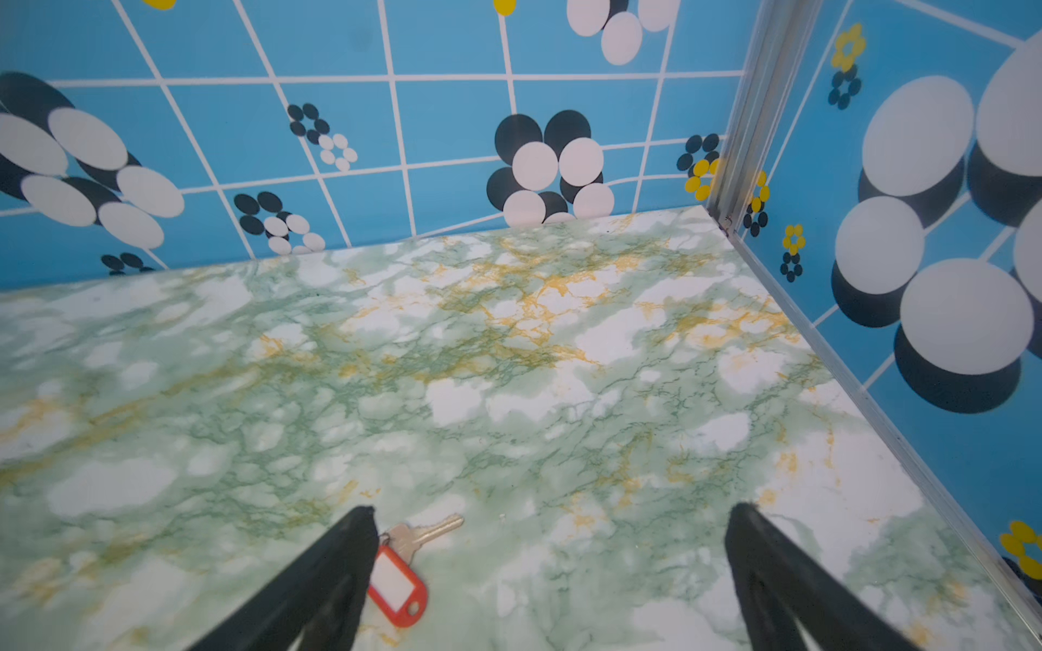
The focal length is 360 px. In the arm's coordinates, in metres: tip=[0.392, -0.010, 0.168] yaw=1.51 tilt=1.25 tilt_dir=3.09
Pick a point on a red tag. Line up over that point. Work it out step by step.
Red tag: pixel (396, 586)
Where the gripper would land: (558, 618)
Offset right in the picture ~ -0.095 m
Offset up in the picture ~ 0.015 m
Picture right, in the arm's axes = (cos(yaw), sin(yaw)) = (cos(1.51), sin(1.51)) = (0.061, 0.998)
Picture up, in the arm's axes = (-sin(yaw), cos(yaw)) = (-0.998, 0.061)
Move = offset right * picture right + offset up * picture up = -0.095 * (0.061, 0.998) + 0.015 * (-0.998, 0.061) = (-0.021, -0.094) m
New position = tip + move = (0.392, -0.010) + (-0.021, -0.094) = (0.371, -0.104) m
Length of the move = sqrt((-0.021)**2 + (-0.094)**2) = 0.096 m
Already lined up (within 0.02 m)? 0.096 >= 0.02, so no
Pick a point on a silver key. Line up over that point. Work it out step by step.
Silver key: pixel (407, 538)
Where the gripper would land: (558, 618)
Offset right in the picture ~ -0.095 m
Offset up in the picture ~ 0.038 m
Picture right, in the arm's axes = (cos(yaw), sin(yaw)) = (cos(1.51), sin(1.51)) = (0.061, 0.998)
Picture up, in the arm's axes = (-sin(yaw), cos(yaw)) = (-0.998, 0.061)
Move = offset right * picture right + offset up * picture up = -0.095 * (0.061, 0.998) + 0.038 * (-0.998, 0.061) = (-0.044, -0.092) m
New position = tip + move = (0.392, -0.010) + (-0.044, -0.092) = (0.348, -0.102) m
Length of the move = sqrt((-0.044)**2 + (-0.092)**2) = 0.102 m
Already lined up (within 0.02 m)? 0.102 >= 0.02, so no
